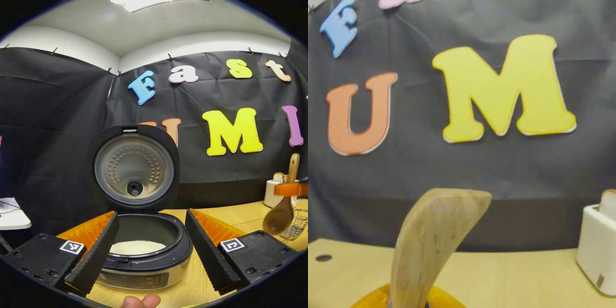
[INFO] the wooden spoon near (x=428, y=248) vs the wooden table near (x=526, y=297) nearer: The wooden spoon.
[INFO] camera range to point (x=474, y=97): 678 millimetres.
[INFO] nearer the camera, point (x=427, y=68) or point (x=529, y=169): Point (x=529, y=169).
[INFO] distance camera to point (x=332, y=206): 847 millimetres.
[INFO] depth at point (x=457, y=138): 692 millimetres.
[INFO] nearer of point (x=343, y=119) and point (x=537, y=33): Point (x=537, y=33).
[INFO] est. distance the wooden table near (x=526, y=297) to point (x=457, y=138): 489 millimetres.
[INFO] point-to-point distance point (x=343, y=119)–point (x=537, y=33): 750 millimetres.
